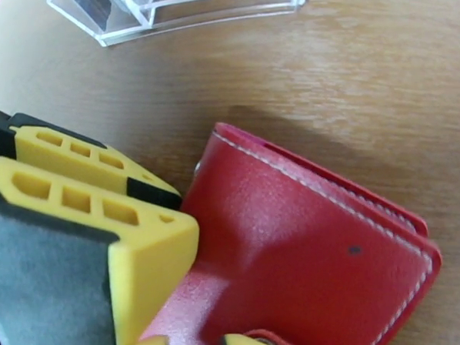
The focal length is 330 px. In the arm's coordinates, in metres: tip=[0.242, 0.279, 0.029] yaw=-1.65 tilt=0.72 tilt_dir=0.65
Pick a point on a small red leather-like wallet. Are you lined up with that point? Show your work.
Small red leather-like wallet: pixel (311, 265)
Spot straight below the gripper: (223, 331)
Gap right in the image ~ 0.027 m
Gap up in the image ~ 0.024 m
Image right, in the arm's axes = (cos(yaw), sin(yaw)) = (cos(-1.65), sin(-1.65)) = (-0.079, -0.997)
Image up, in the arm's axes = (-sin(yaw), cos(yaw)) = (0.997, -0.079)
Move = gap right * image right + gap up * image up = 0.027 * (-0.079, -0.997) + 0.024 * (0.997, -0.079) = (0.022, -0.029) m
New position = tip + move = (0.242, 0.279) + (0.022, -0.029) = (0.264, 0.250) m
Length of the move = sqrt(0.022**2 + (-0.029)**2) = 0.036 m
Lined up (within 0.02 m)? 0.036 >= 0.02, so no
